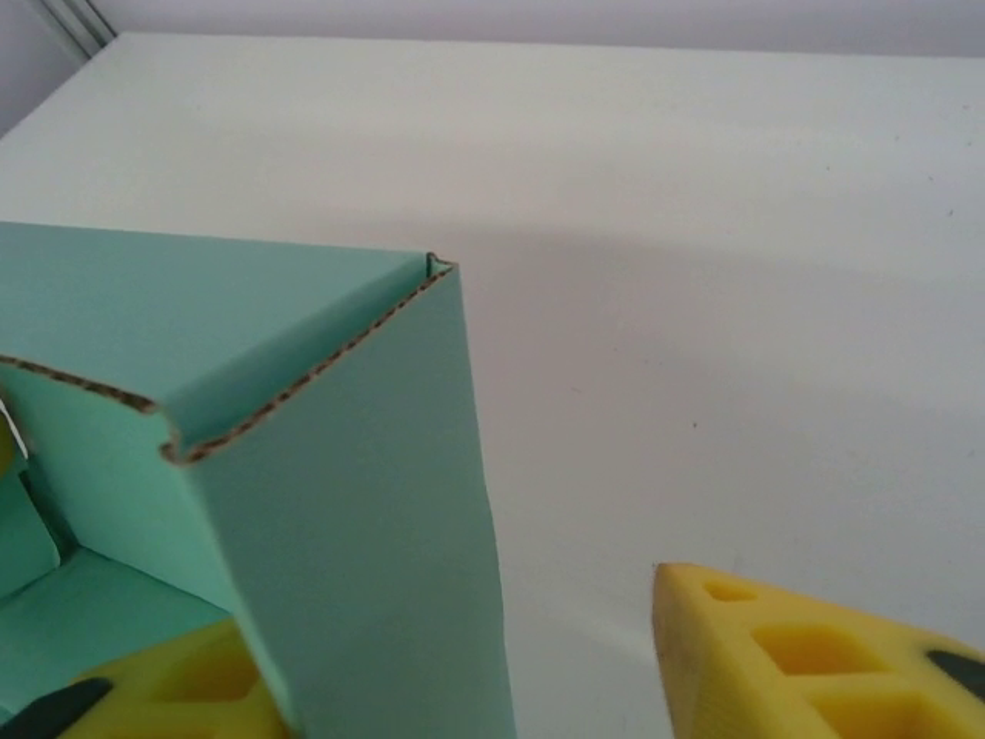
With the gripper as reference, the paper box at (x=243, y=414) sits to the left.
In the gripper frame, the vertical correction needed to align with the paper box at (x=243, y=414) is 4.5 centimeters up.
The distance from the camera to the paper box at (x=243, y=414) is 5.5 centimeters.
